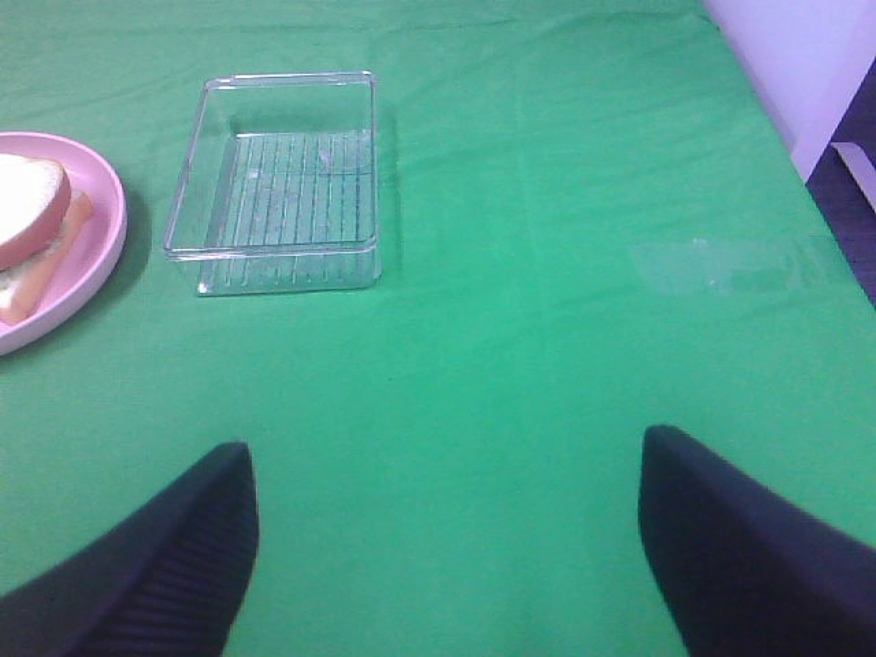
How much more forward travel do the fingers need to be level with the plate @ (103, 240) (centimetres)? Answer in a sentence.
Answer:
In the pointing direction, the distance still to close between the jaws and the plate @ (103, 240) is 36.7 centimetres.
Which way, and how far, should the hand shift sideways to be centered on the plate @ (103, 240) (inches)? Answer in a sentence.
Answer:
To be in line with the plate @ (103, 240), the fingertips should slide 8.8 inches to the left.
